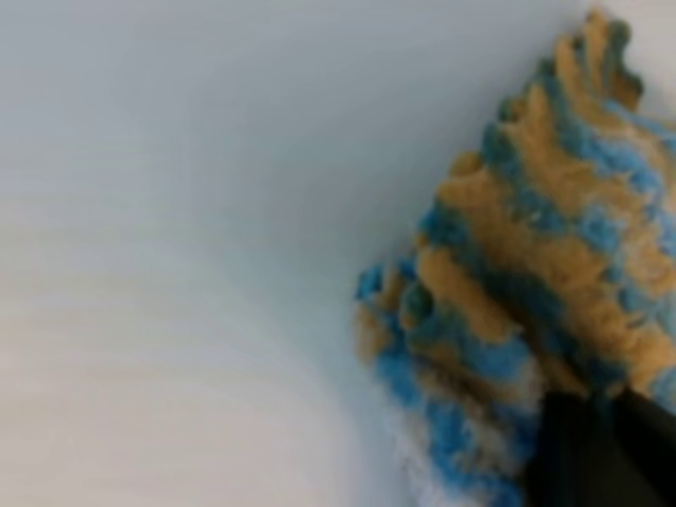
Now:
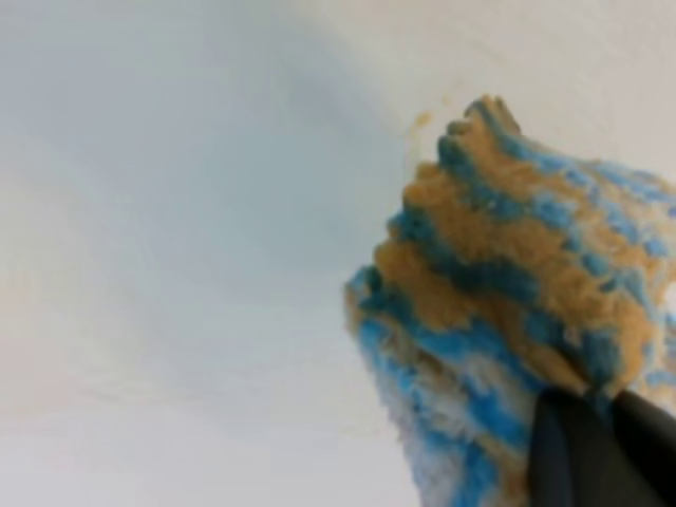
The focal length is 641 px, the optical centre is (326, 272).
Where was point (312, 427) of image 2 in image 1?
out of view
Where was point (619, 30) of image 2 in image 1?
out of view
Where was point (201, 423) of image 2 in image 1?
out of view
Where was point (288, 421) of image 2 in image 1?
out of view
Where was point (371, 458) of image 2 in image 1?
out of view
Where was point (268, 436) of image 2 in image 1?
out of view
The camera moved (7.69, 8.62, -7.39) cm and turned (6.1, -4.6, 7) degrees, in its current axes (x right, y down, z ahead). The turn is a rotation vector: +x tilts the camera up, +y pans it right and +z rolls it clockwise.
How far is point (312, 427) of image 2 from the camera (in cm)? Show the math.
In image 1: out of view, so can't triangulate
Depth by eye: about 23.2 cm
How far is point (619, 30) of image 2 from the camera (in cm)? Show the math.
In image 1: out of view, so can't triangulate
Depth by eye: about 21.5 cm
